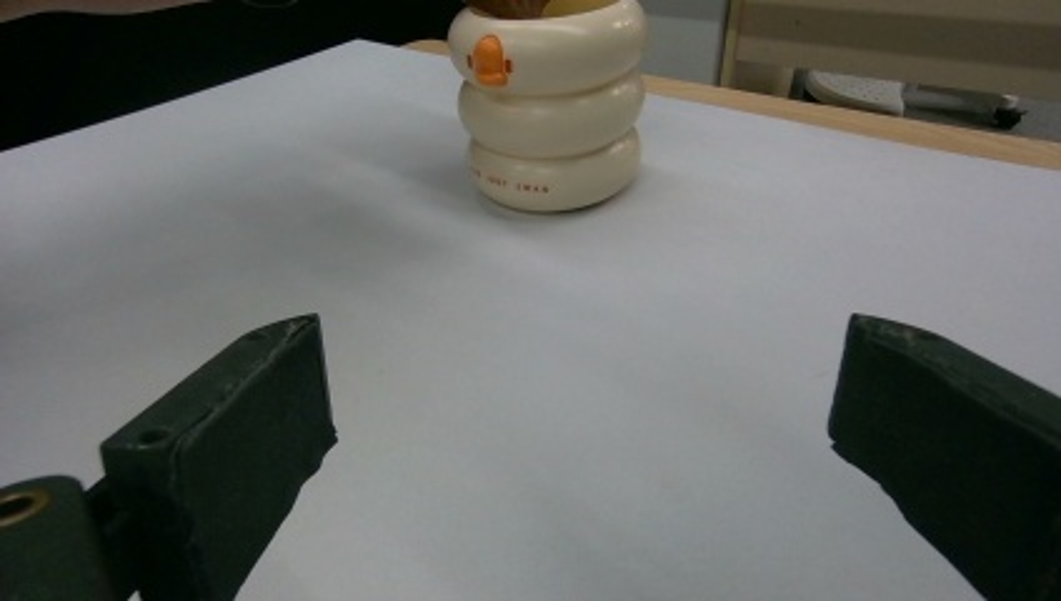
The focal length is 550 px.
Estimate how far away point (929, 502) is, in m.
0.074
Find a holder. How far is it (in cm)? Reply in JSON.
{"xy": [551, 103], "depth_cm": 26.3}
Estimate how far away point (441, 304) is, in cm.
25.3
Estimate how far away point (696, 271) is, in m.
0.257
